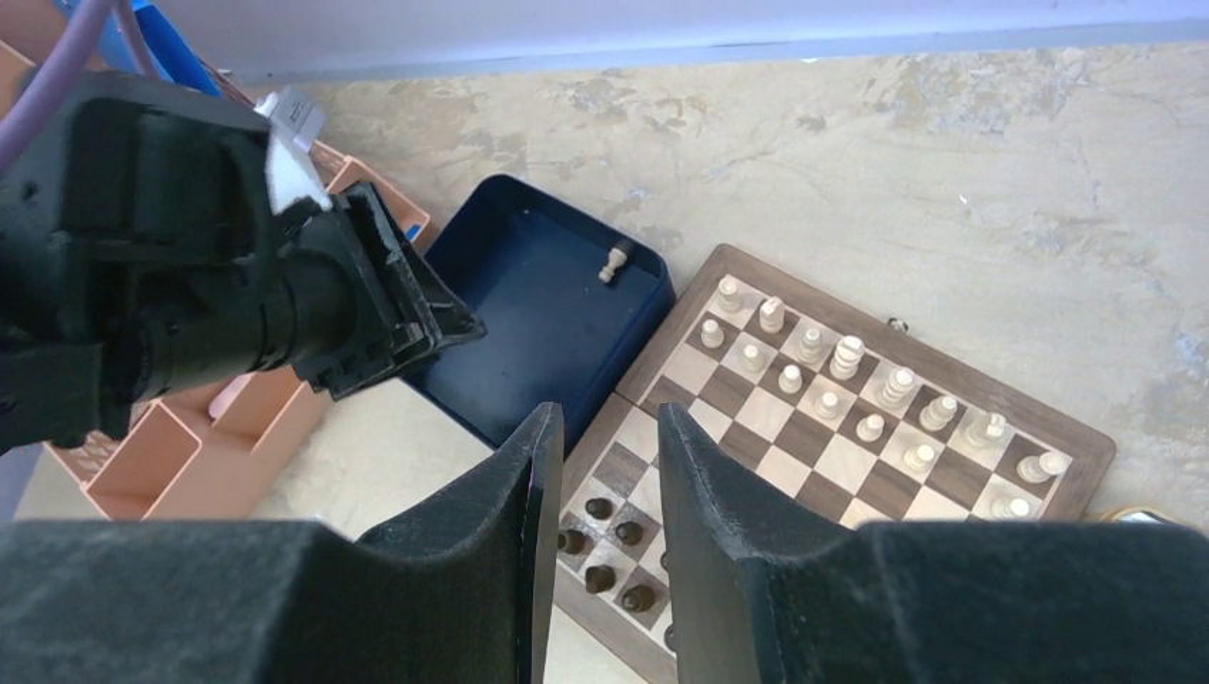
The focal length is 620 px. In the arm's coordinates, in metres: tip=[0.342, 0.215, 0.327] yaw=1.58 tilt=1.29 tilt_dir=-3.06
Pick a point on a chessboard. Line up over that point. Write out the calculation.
Chessboard: pixel (883, 433)
Spot straight below the gripper: (723, 538)
Offset right in the image ≈ 0.112 m
Offset up in the image ≈ 0.062 m
Image right, in the arm's axes = (cos(yaw), sin(yaw)) = (cos(1.58), sin(1.58)) = (-0.009, 1.000)
Image up, in the arm's axes = (-sin(yaw), cos(yaw)) = (-1.000, -0.009)
Move = offset right × image right + offset up × image up = 0.112 × (-0.009, 1.000) + 0.062 × (-1.000, -0.009) = (-0.063, 0.111) m
Goal = tip + move = (0.342, 0.215) + (-0.063, 0.111) = (0.279, 0.326) m
Length of the move = √((-0.063)² + 0.111²) = 0.128 m
Lined up to begin with (within 0.02 m)? 0.128 ≥ 0.02, so no
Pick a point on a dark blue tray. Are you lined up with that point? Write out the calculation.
Dark blue tray: pixel (518, 255)
Spot straight below the gripper: (723, 538)
Offset right in the image ≈ -0.161 m
Offset up in the image ≈ 0.239 m
Image right, in the arm's axes = (cos(yaw), sin(yaw)) = (cos(1.58), sin(1.58)) = (-0.009, 1.000)
Image up, in the arm's axes = (-sin(yaw), cos(yaw)) = (-1.000, -0.009)
Move = offset right × image right + offset up × image up = -0.161 × (-0.009, 1.000) + 0.239 × (-1.000, -0.009) = (-0.238, -0.163) m
Goal = tip + move = (0.342, 0.215) + (-0.238, -0.163) = (0.104, 0.052) m
Length of the move = √((-0.238)² + (-0.163)²) = 0.288 m
Lined up (within 0.02 m)? 0.288 ≥ 0.02, so no
